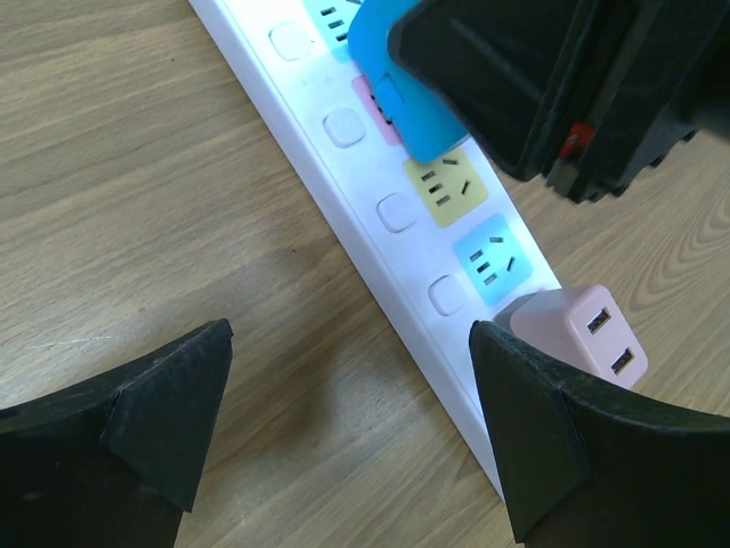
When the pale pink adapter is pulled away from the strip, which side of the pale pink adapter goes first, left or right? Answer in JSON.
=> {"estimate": "right"}
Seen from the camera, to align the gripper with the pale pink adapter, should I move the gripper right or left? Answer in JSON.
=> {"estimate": "right"}
